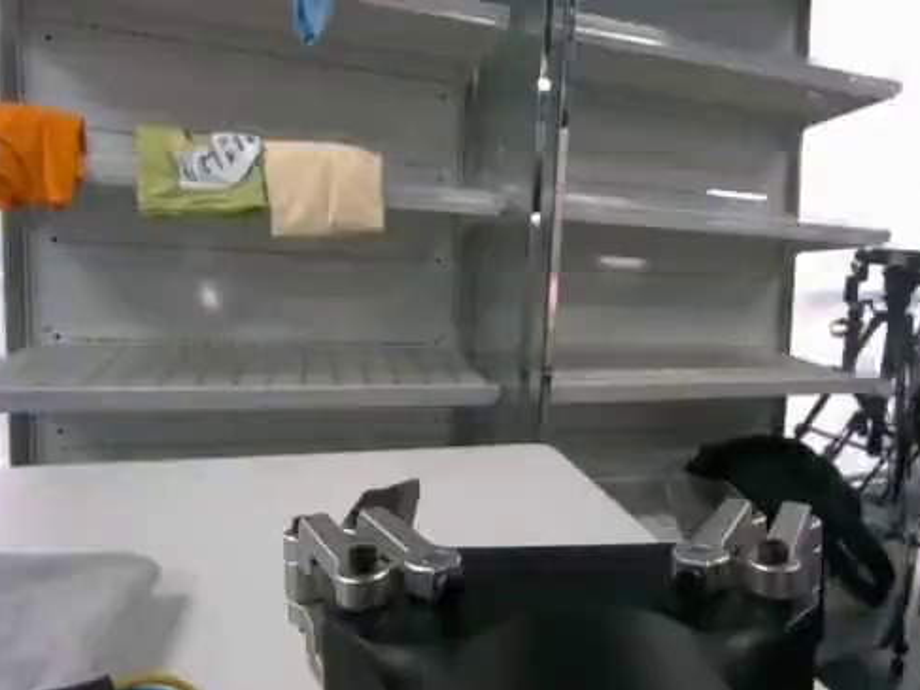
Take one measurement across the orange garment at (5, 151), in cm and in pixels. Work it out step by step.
True span ≈ 15.1 cm
Edges: (5, 104), (5, 208)
Span in pixels = 208 − 104 = 104 px
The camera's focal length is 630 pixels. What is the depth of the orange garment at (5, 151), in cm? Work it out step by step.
Distance from the camera = focal length × true span ÷ span in pixels = 630 × 15.1 ÷ 104 = 91.5 cm
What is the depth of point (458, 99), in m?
1.499
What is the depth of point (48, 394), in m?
0.977
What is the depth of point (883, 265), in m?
1.780
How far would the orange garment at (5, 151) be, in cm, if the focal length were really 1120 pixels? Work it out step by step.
Distance from the camera = focal length × true span ÷ span in pixels = 1120 × 15.1 ÷ 104 = 162.6 cm
